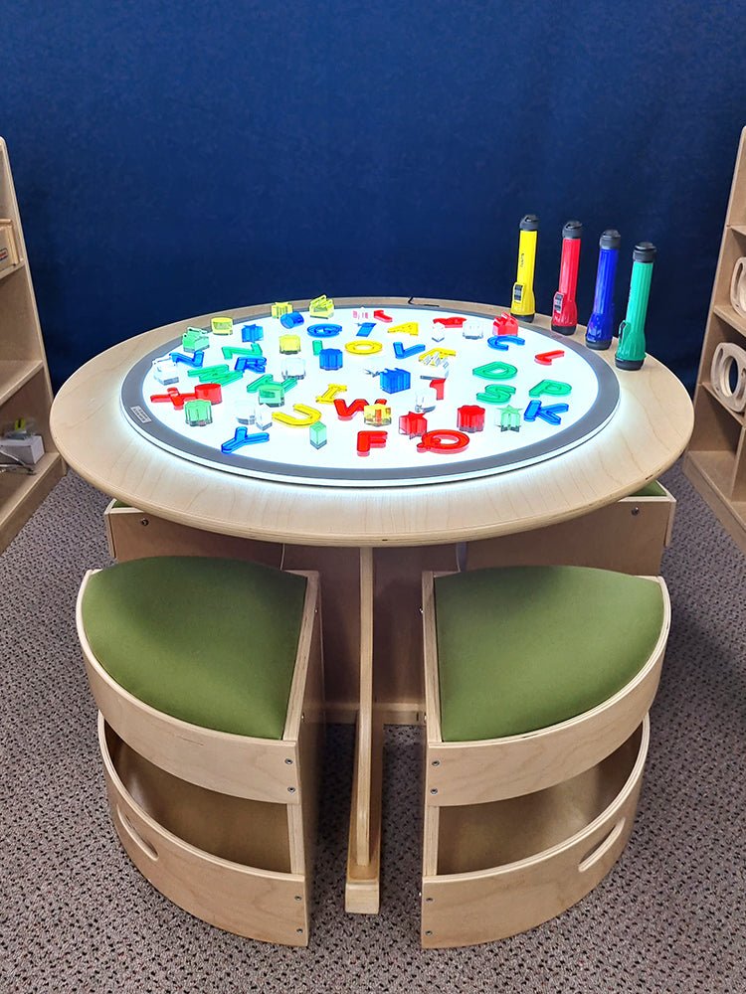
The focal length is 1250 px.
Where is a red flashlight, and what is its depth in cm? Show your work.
Position in the image: (568, 280)
Opposite edges: (562, 334), (573, 221)
Size in pixels = √((573 − 562)² + (334 − 221)²) = 114 px
Physical size ≈ 18.4 cm
Distance from the camera = focal length × physical size / size in pixels = 1250 × 18.4 / 114 = 201.8 cm
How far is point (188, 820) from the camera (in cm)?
177.0
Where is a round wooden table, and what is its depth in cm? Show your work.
Position in the image: (369, 521)
Opposite edges: (61, 451), (662, 471)
Size in pixels = √((662 − 61)² + (471 − 451)²) = 601 px
Physical size ≈ 77.3 cm
Distance from the camera = focal length × physical size / size in pixels = 1250 × 77.3 / 601 = 160.8 cm
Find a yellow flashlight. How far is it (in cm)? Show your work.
Position in the image: (525, 269)
Opposite edges: (521, 319), (530, 214)
Size in pixels = √((530 − 521)² + (319 − 214)²) = 105 px
Physical size ≈ 17.7 cm
Distance from the camera = focal length × physical size / size in pixels = 1250 × 17.7 / 105 = 210.7 cm
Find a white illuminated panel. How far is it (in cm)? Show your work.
Position in the image: (368, 387)
Opposite edges: (125, 411), (615, 391)
Size in pixels = √((615 − 125)² + (411 − 391)²) = 490 px
Physical size ≈ 68.2 cm
Distance from the camera = focal length × physical size / size in pixels = 1250 × 68.2 / 490 = 174.0 cm
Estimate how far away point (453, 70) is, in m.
2.671
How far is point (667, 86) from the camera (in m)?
2.687
